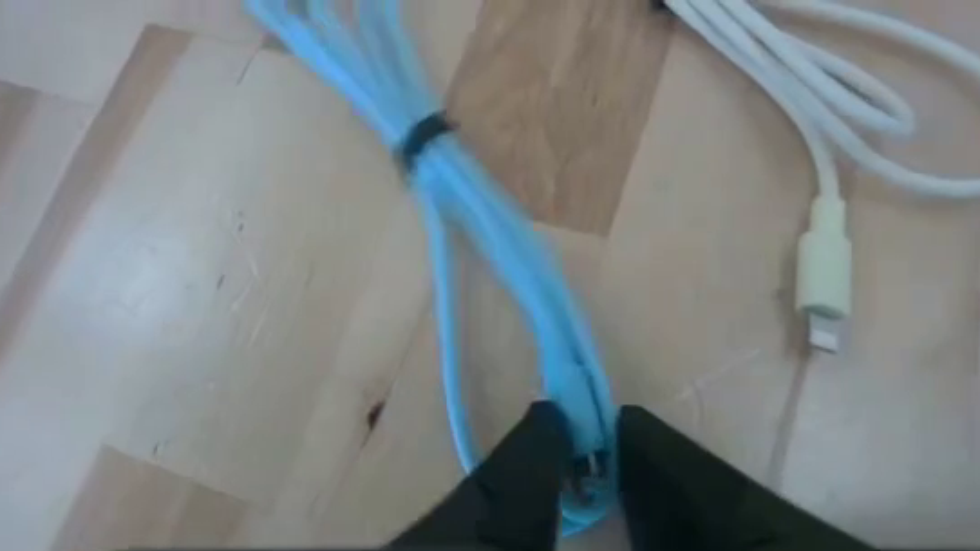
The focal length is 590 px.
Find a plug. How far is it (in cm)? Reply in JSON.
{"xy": [825, 244], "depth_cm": 9.0}
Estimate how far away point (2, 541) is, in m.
0.102
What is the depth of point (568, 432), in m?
0.093
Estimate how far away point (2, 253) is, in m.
0.114
